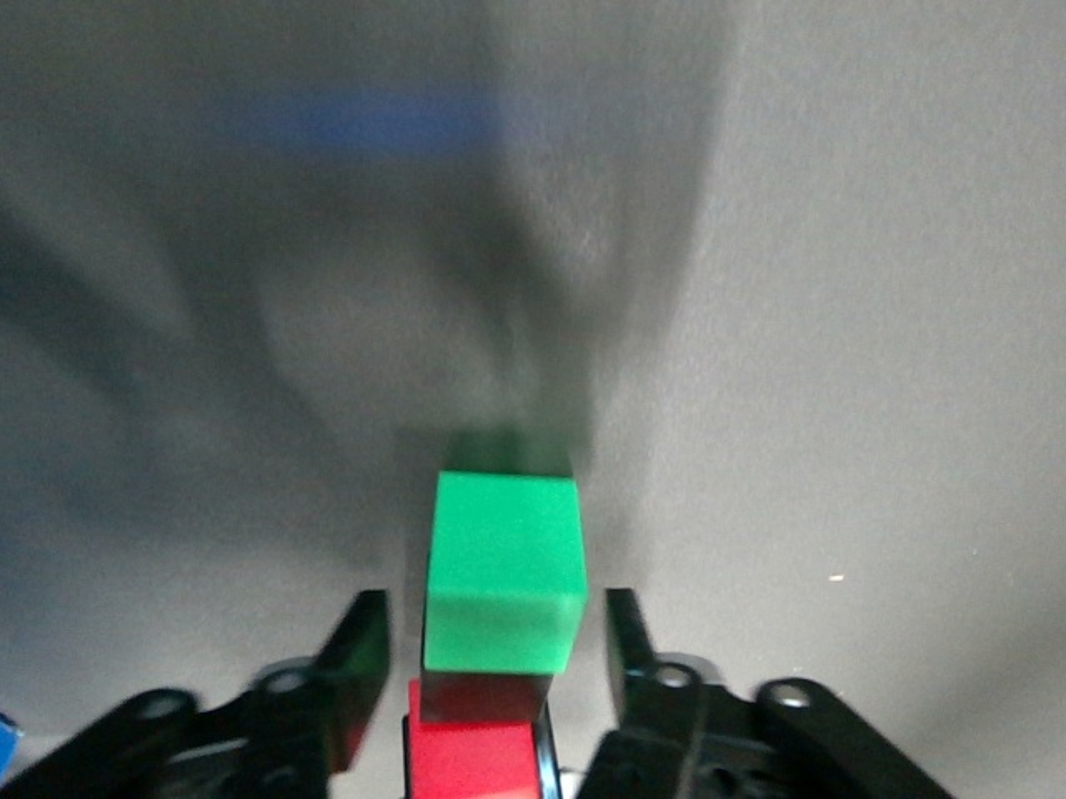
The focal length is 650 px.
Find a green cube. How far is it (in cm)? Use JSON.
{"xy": [508, 586], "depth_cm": 12.9}
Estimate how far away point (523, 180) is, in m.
0.111
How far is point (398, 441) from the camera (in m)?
0.152
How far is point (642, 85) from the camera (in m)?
0.102
